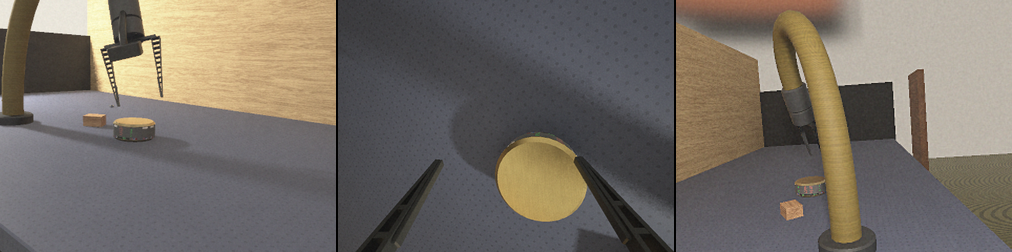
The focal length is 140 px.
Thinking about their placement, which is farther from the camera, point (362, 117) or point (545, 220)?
point (362, 117)

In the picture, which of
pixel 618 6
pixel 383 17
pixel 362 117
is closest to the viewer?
pixel 618 6

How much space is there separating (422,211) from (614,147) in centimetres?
27.6

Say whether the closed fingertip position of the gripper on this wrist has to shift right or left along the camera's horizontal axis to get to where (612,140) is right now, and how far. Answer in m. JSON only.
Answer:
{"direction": "right", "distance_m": 0.105}

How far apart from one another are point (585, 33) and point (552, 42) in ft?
0.101

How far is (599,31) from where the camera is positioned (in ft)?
0.425

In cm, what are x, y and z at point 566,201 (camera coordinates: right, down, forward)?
(5.3, 6.7, 12.3)

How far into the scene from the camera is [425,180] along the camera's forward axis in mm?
70

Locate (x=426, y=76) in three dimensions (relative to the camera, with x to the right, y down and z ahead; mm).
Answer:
(-106, -66, 183)

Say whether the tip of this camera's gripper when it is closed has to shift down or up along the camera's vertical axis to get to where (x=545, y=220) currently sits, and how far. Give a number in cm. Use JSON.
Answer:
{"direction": "down", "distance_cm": 6.8}

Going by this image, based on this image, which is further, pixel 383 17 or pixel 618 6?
pixel 383 17

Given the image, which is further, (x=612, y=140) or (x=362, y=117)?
(x=362, y=117)

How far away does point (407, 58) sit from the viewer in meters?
0.187

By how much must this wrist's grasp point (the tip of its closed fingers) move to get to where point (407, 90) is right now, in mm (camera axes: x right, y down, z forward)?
(-139, -71, 109)

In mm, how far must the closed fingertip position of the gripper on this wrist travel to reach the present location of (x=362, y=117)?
274

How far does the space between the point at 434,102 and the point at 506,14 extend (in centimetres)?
13.5

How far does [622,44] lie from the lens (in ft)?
0.415

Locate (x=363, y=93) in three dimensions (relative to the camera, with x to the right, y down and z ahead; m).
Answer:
(-0.223, -0.052, 0.216)

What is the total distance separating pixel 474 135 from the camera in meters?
0.176

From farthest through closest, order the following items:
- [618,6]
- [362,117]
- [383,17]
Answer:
[362,117] > [383,17] > [618,6]

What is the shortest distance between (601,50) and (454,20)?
16.4cm

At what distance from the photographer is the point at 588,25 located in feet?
0.430

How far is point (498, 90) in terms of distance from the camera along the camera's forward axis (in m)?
0.161

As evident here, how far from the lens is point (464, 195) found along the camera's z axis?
7.58 inches

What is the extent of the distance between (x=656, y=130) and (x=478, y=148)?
184 mm

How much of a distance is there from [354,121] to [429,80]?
16.5 centimetres

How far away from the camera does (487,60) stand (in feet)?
0.524
